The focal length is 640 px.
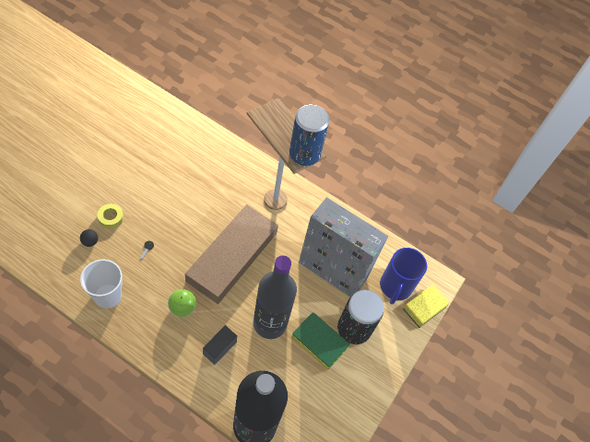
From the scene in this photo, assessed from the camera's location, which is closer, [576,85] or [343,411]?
[343,411]

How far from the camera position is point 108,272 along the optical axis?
136.9 centimetres

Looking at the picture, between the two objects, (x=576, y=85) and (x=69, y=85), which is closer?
(x=69, y=85)

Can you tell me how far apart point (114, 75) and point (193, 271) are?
645 mm

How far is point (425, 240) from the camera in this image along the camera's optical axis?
7.709 ft

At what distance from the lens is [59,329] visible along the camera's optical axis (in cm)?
203.3

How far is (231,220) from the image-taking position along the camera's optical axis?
1528 millimetres

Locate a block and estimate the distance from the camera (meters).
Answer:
(219,344), 1.324 meters

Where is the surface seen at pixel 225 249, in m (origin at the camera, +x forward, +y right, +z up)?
(1.440, -0.157, -0.064)

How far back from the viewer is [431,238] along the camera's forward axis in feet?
7.73

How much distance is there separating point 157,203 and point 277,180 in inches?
11.76

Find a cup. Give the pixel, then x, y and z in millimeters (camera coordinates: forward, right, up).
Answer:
[102, 283], at (1398, -422, -137)

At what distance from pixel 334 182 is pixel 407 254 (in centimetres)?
102.9

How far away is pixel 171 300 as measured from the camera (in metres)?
1.36

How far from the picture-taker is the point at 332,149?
8.241ft

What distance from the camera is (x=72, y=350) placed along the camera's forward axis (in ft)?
6.58

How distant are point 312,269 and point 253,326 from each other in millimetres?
193

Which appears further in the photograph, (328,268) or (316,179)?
(316,179)

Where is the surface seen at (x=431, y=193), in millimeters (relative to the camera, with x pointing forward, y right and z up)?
(2459, 529, 105)

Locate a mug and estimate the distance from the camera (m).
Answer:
(406,267), 1.483 m
